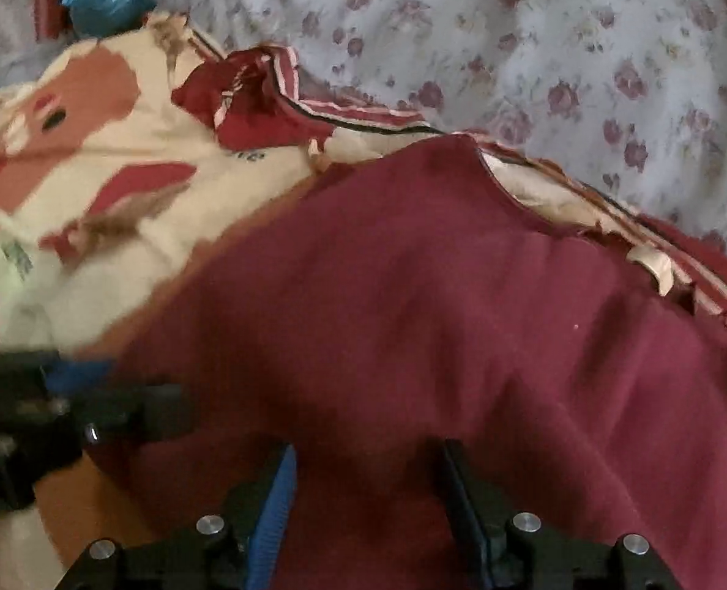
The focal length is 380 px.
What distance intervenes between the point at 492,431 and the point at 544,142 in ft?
0.787

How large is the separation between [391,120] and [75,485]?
33.4cm

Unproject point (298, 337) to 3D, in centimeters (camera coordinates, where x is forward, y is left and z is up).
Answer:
(12.4, 2.2, -1.4)

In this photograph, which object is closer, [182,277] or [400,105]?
[182,277]

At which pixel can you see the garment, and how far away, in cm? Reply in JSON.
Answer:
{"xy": [479, 321], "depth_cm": 12.8}

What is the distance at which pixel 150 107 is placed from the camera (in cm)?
31.5

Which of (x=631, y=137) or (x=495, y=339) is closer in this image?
(x=495, y=339)

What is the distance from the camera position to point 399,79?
0.299 meters

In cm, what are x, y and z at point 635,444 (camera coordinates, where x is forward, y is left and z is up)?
(11.1, -10.8, -5.3)

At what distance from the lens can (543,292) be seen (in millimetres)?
148

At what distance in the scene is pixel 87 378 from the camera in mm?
125

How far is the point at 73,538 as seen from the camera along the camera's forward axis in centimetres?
10.0

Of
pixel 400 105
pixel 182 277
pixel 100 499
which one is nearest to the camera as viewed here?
pixel 100 499

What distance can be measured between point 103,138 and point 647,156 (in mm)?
477

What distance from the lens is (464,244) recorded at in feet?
0.516

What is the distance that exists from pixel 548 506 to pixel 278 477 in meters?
0.081

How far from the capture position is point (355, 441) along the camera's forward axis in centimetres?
10.6

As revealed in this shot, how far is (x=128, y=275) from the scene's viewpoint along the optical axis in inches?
7.81
